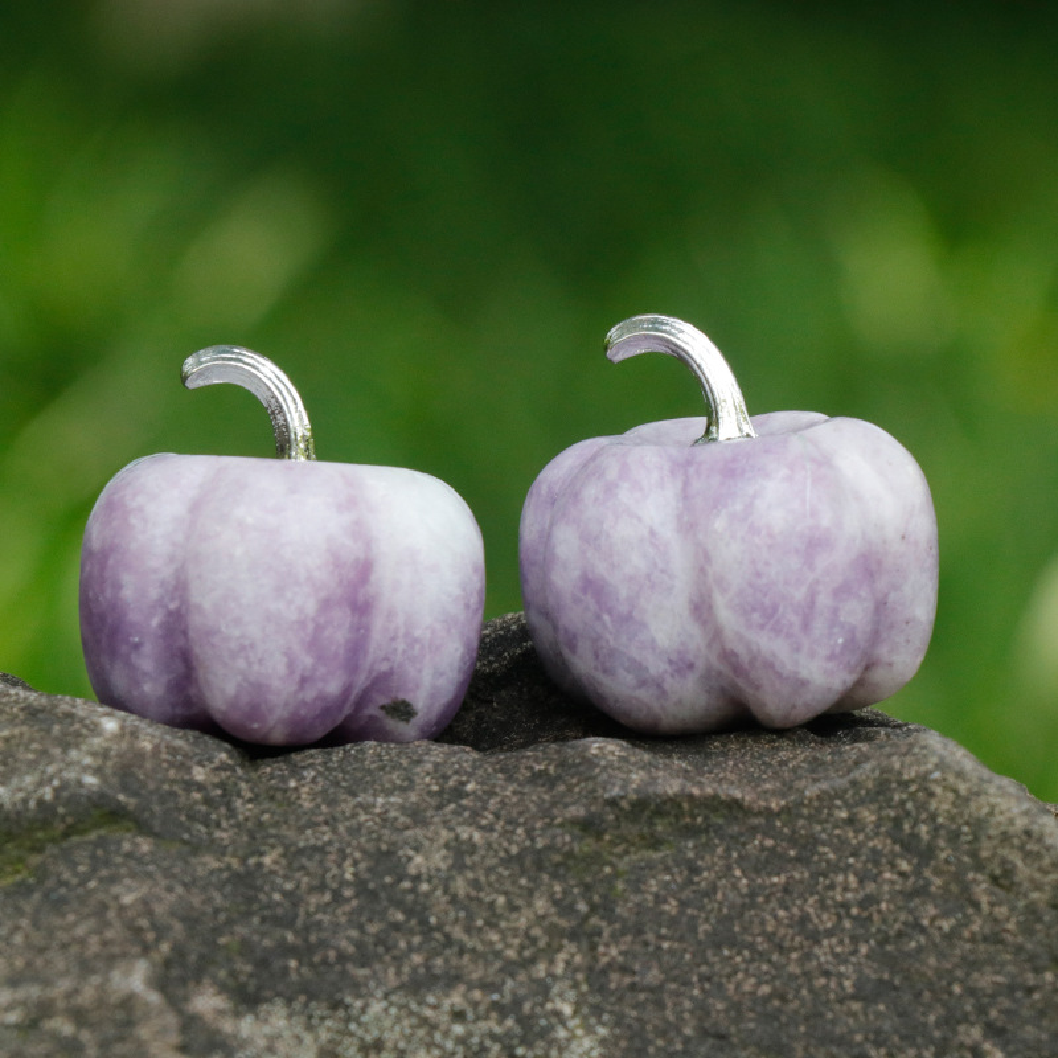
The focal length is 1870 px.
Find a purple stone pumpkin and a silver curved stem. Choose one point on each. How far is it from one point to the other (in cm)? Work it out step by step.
Purple stone pumpkin: at (730, 558), depth: about 13.6 cm
Silver curved stem: at (698, 363), depth: about 14.8 cm
Offset across the image: about 1.5 cm
Depth offset = 14.8 - 13.6 = 1.2 cm
Straight-line distance = sqrt(offset across the image^2 + depth offset^2) = sqrt(1.5^2 + 1.2^2) = 1.9 cm
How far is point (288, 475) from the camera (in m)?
0.135
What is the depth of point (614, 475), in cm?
14.0
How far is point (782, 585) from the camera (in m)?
0.135
